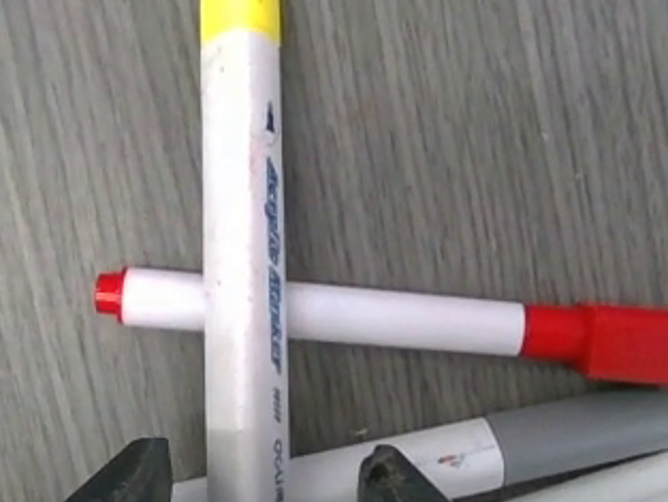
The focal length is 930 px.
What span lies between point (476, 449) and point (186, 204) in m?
0.064

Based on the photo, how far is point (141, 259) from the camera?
0.159 meters

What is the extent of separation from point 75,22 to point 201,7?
21 mm

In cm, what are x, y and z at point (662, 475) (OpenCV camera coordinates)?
(5.6, 3.8, 15.7)

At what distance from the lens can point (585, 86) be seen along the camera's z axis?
6.43 inches

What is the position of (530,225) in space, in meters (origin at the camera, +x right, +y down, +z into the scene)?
(0.034, -0.004, 0.163)

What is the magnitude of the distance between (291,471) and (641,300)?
2.67 inches

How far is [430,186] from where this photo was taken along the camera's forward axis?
6.38 inches

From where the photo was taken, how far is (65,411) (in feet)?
0.521

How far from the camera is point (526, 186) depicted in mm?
163

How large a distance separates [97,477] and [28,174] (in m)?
0.060

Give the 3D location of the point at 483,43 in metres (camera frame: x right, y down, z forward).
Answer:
(0.025, -0.034, 0.162)

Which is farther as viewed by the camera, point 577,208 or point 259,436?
point 577,208

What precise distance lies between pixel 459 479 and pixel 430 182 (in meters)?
0.051

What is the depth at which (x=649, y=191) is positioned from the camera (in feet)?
0.539

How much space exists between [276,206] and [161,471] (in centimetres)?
4.5

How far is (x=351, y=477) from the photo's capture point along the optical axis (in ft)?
0.506

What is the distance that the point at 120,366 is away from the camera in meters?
0.159

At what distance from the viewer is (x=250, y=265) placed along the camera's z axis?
14.4cm
